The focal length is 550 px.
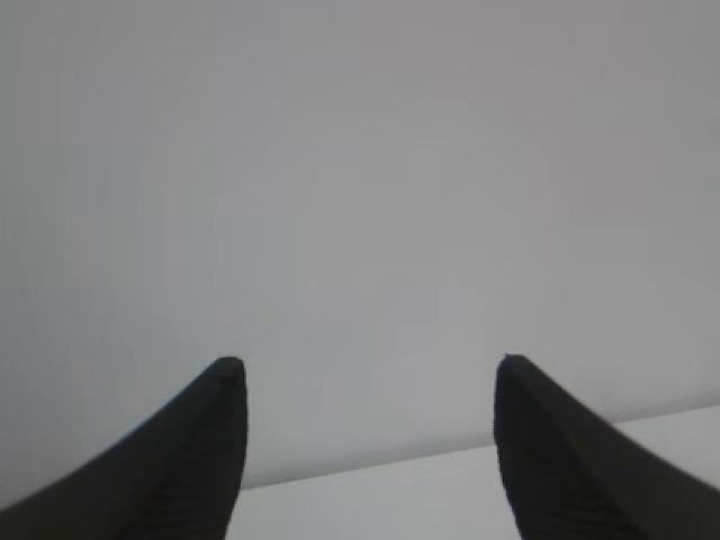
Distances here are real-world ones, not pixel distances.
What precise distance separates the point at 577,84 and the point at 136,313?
0.438 m

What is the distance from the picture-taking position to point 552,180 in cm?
49.6

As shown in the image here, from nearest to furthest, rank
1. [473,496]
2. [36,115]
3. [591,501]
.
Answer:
[591,501]
[36,115]
[473,496]

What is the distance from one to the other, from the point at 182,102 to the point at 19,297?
234 mm

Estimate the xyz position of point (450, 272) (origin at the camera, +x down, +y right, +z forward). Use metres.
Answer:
(0.020, 0.087, 0.534)

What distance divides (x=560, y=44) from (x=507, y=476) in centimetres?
42.3

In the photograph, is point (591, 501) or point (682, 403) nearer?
point (591, 501)

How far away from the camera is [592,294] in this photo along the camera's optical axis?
1.841 ft

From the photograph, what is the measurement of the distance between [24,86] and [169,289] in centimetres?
19.9

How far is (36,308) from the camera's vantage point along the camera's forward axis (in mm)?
505

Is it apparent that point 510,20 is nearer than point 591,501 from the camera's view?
No

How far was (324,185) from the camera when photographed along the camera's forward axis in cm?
47.9

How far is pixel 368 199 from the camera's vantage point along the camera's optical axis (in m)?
0.489

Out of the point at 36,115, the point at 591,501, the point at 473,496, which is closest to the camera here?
the point at 591,501

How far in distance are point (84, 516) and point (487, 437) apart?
602 millimetres

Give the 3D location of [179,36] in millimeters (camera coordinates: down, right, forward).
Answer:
(-164, -137, 424)

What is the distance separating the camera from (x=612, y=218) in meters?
0.519

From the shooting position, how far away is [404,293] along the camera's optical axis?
54.0 centimetres

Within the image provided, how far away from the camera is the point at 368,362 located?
0.572 m

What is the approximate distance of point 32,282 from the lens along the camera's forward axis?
1.619 feet

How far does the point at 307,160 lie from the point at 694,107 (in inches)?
13.18

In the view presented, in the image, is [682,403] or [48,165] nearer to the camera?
[48,165]

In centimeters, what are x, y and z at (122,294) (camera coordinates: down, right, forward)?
(3.9, -21.7, 50.7)
